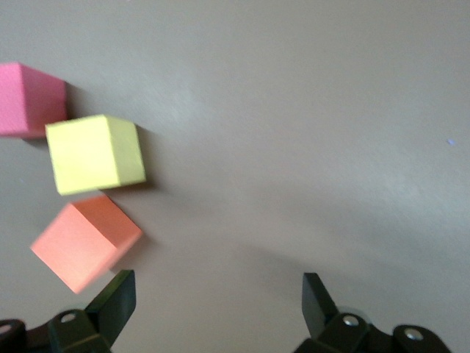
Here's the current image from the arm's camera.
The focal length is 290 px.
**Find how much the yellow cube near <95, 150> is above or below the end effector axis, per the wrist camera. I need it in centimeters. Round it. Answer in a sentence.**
Moving 8cm up aligns it.

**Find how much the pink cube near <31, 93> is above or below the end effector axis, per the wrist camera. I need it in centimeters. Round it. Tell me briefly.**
Approximately 13cm up.

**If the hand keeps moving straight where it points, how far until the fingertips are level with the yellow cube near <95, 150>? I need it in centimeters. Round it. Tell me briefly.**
10cm from the fingertips.

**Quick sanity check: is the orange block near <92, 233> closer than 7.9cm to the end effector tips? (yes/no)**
No

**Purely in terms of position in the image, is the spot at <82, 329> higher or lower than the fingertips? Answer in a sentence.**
In the image, the spot at <82, 329> appears lower than the fingertips.

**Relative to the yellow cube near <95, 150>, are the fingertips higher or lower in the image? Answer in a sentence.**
In the image, the fingertips appear lower than the yellow cube near <95, 150>.

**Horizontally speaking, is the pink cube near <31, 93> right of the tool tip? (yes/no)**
No

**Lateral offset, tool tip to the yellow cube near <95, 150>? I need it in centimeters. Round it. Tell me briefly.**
Just about 12cm to the left.

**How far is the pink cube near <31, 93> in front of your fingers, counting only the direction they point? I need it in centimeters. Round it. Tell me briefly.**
Close to 11cm.

